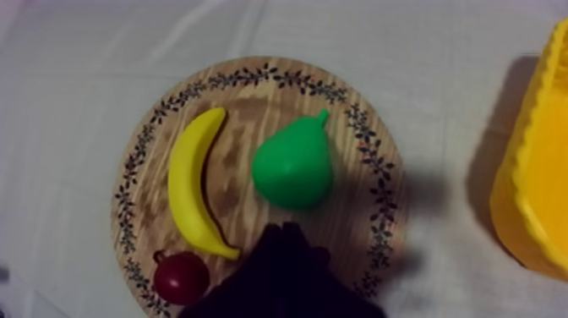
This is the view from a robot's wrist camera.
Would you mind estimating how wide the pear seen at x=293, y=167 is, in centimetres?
6.6 centimetres
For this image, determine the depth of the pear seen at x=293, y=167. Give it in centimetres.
26.0 centimetres
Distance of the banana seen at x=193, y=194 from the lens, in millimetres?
289 millimetres
